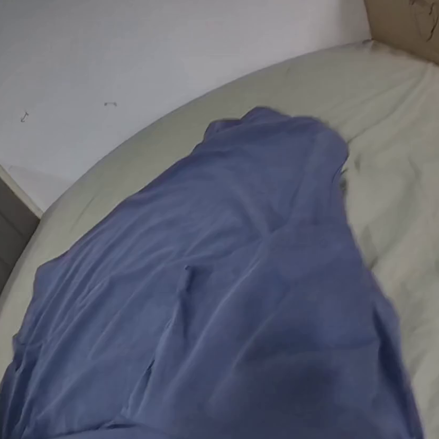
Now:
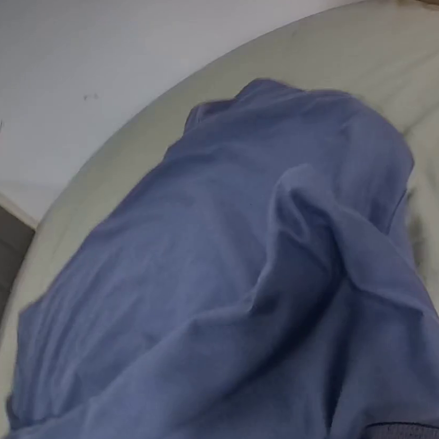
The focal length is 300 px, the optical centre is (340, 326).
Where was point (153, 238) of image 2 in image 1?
[181, 200]
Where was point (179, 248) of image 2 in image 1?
[202, 203]
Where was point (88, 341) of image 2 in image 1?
[120, 264]
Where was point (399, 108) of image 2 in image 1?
[348, 129]
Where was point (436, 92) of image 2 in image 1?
[373, 119]
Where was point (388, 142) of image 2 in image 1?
[336, 146]
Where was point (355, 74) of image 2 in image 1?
[327, 107]
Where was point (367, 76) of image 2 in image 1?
[334, 109]
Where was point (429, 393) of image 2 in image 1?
[337, 243]
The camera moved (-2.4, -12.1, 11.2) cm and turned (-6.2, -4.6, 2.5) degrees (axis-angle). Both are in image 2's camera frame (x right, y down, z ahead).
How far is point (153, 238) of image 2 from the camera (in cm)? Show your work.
In image 1: (181, 200)
Lens distortion: too large to triangulate
Depth by eye: about 23.9 cm
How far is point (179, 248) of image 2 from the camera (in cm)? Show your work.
In image 1: (202, 203)
Lens distortion: too large to triangulate
Depth by eye: about 21.8 cm
